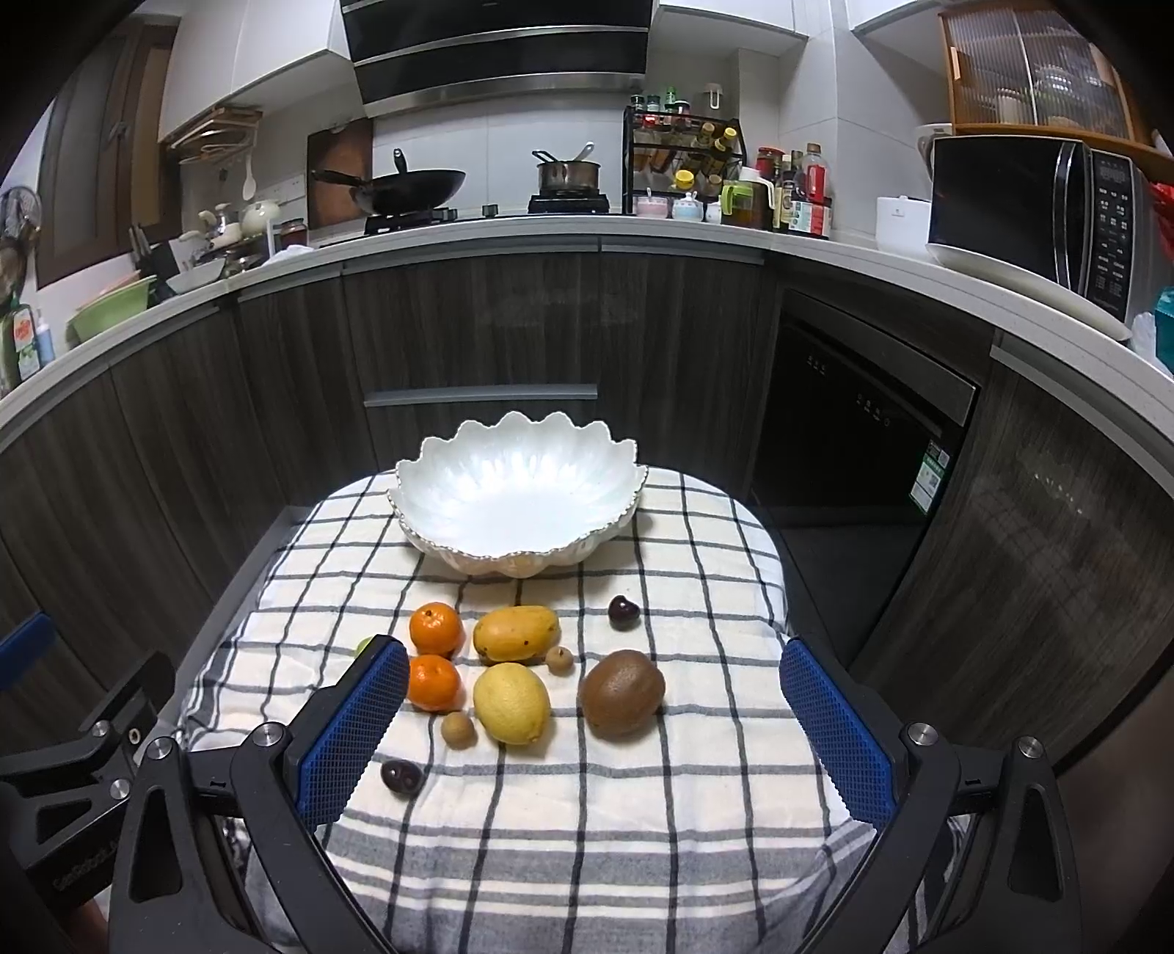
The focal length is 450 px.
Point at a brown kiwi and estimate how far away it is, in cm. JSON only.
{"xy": [623, 690], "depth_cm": 29.7}
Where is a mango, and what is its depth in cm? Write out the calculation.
Location: (516, 632)
Opposite edges: (472, 634), (560, 634)
Size in the image = 560 - 472 = 88 px
True size ≈ 7.5 cm
Depth = focal length × true size / size in the image = 450 × 7.5 / 88 = 38.4 cm
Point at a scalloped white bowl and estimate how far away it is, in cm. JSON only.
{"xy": [514, 507], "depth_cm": 54.3}
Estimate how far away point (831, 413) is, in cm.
70.8
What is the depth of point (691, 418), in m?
1.070
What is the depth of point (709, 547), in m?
0.490
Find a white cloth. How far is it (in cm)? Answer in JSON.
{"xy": [697, 771], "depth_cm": 28.3}
